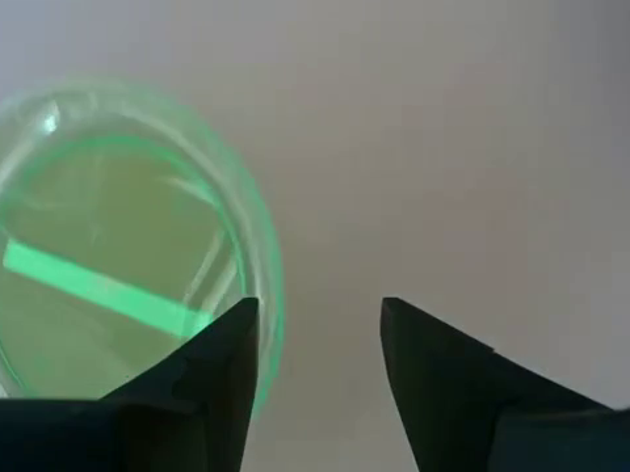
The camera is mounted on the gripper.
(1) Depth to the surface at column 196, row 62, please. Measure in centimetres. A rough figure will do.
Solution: 15 centimetres.
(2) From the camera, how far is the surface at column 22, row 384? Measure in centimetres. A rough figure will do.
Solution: 17 centimetres.
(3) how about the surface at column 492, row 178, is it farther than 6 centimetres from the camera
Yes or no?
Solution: Yes.
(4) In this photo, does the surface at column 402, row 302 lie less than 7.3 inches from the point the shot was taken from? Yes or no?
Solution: Yes.
